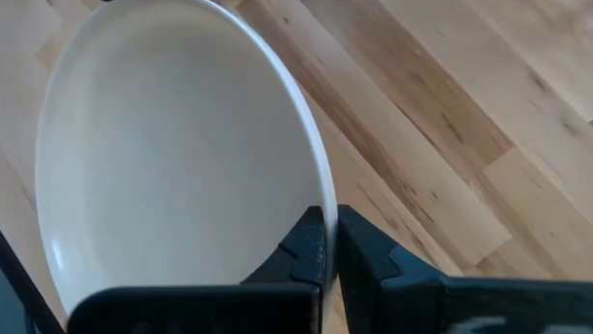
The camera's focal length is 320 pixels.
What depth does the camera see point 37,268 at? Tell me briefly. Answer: Roughly 30.4 centimetres.
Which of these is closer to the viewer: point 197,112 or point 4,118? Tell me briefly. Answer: That would be point 197,112.
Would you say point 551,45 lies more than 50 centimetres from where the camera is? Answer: No
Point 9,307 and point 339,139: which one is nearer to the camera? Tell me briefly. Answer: point 339,139
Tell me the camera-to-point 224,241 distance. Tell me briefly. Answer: About 13.7 centimetres.
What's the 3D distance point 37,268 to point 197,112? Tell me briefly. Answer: Roughly 29.5 centimetres in a straight line.
